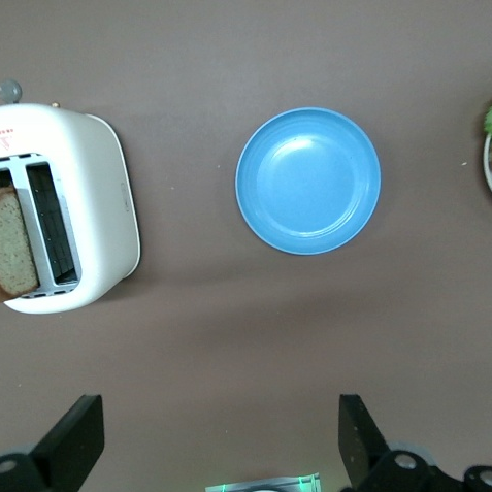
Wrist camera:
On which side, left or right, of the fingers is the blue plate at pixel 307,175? Right.
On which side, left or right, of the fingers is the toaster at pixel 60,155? Left.
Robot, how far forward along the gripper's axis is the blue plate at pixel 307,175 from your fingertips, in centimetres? 41.2 centimetres.
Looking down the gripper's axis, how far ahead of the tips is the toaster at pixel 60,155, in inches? 10.0 inches.
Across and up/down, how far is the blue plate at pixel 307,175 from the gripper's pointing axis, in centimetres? Right by 9.4 centimetres, up by 13.4 centimetres.
